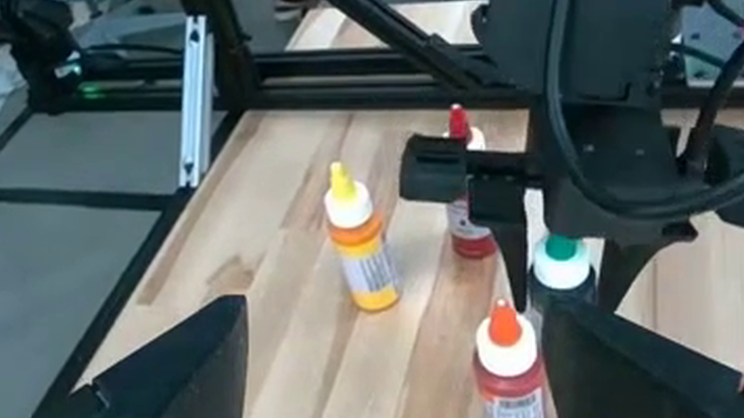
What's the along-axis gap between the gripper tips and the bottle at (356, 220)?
0.289 m.
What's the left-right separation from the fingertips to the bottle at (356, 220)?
Left: 0.005 m.
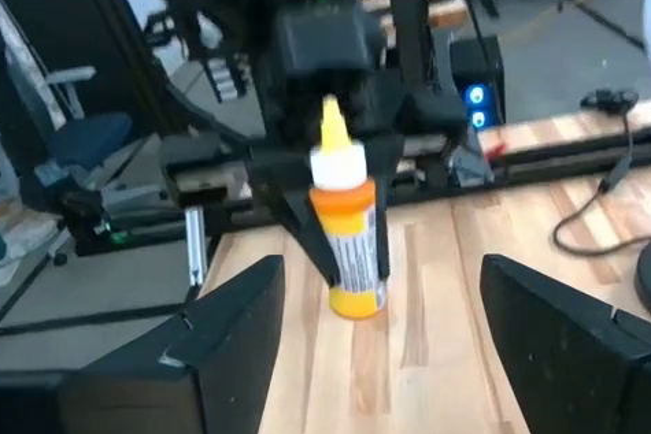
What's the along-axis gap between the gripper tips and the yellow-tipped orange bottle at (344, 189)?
0.109 m.
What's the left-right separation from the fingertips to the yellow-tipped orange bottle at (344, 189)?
Left: 0.014 m.
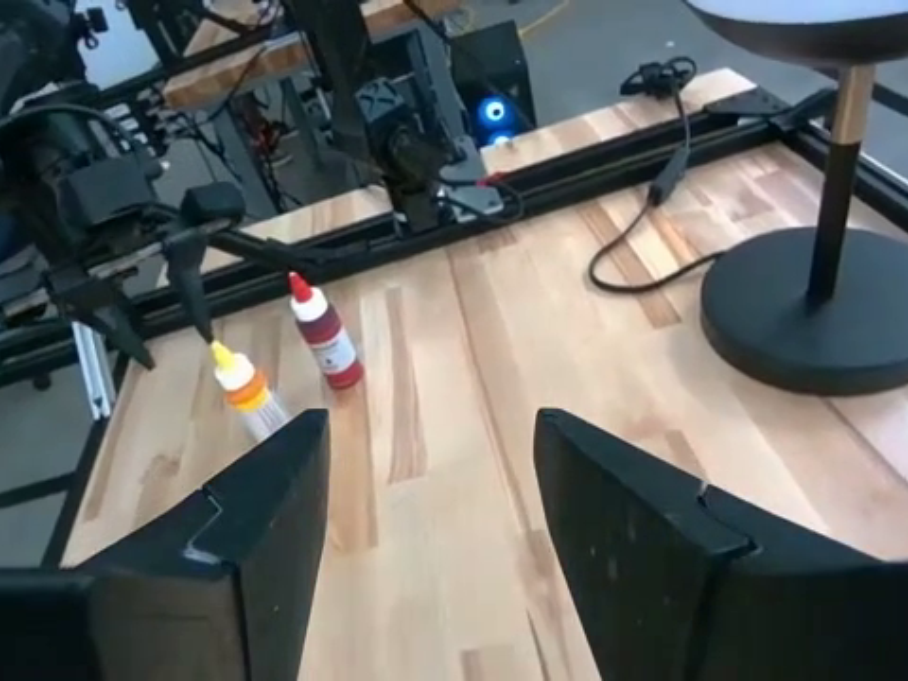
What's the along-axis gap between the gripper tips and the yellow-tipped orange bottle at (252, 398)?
0.336 m.
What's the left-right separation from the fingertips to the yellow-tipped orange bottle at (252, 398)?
Left: 0.116 m.
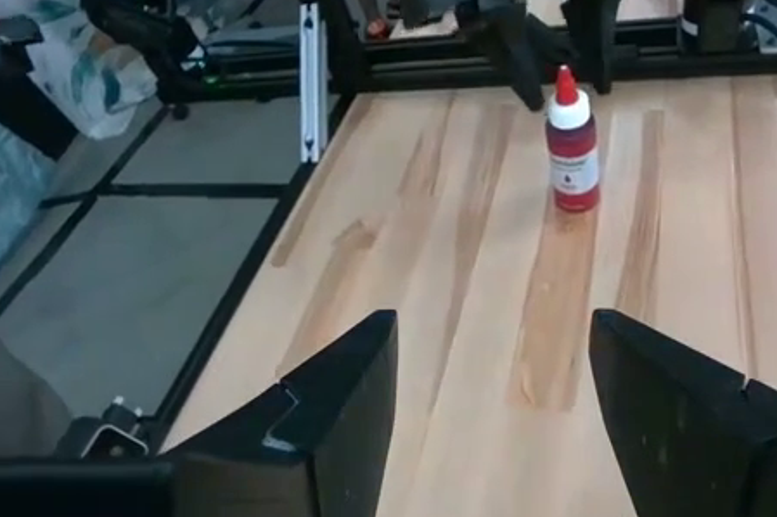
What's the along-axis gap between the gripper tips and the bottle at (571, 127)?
0.288 m.
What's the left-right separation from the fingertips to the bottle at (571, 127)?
Right: 0.069 m.
